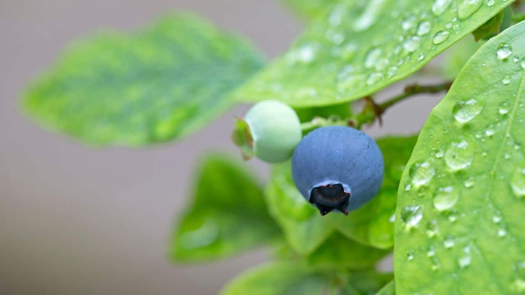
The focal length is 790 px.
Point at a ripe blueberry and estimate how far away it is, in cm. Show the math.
Pixel: (337, 168)
Edges: (292, 162), (382, 174)
Apparent size = √((382 − 292)² + (174 − 162)²) = 91 px
Actual size ≈ 1.3 cm
Depth = focal length × actual size / apparent size = 790 × 1.3 / 91 = 11.3 cm
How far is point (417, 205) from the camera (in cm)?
10.6
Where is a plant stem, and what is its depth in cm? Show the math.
Pixel: (374, 108)
Edges: (303, 132), (451, 82)
Apparent size = √((451 − 303)² + (132 − 82)²) = 156 px
Actual size ≈ 2.6 cm
Depth = focal length × actual size / apparent size = 790 × 2.6 / 156 = 13.2 cm
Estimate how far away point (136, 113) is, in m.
0.18
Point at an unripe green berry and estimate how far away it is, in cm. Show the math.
Pixel: (269, 132)
Edges: (234, 141), (300, 122)
Apparent size = √((300 − 234)² + (141 − 122)²) = 69 px
Actual size ≈ 1.1 cm
Depth = focal length × actual size / apparent size = 790 × 1.1 / 69 = 12.6 cm
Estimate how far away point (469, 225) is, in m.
0.10
